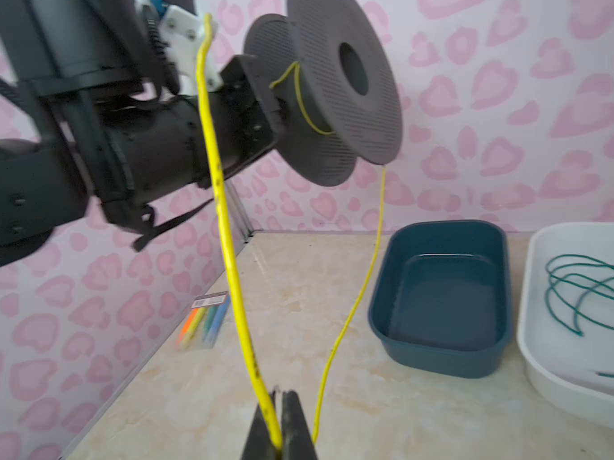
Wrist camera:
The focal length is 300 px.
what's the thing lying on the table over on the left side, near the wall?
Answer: It's a small clear packet with several brightly colored strips or sticks in it.
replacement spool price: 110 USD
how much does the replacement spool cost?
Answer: 110 USD
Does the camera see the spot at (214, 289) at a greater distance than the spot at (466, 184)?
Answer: yes
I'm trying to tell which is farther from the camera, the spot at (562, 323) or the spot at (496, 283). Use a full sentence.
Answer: Comparing the spot at (562, 323) with the spot at (496, 283), the object at greater depth is the spot at (496, 283).
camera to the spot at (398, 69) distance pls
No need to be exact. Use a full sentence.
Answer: The spot at (398, 69) has a depth from the camera of 0.53 m.
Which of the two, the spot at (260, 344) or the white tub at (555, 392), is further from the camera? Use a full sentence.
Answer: From the camera's viewpoint, the farther of the spot at (260, 344) and the white tub at (555, 392) is the spot at (260, 344).
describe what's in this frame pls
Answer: A dark robot arm holding a grey spool with yellow cord hangs over a beige tabletop with a dark teal bin, a white tub holding green cord and a small colorful packet, against pink heart-patterned walls.
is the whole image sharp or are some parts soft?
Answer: It's a bit soft overall, and the gripper tips at the bottom edge are blurry.
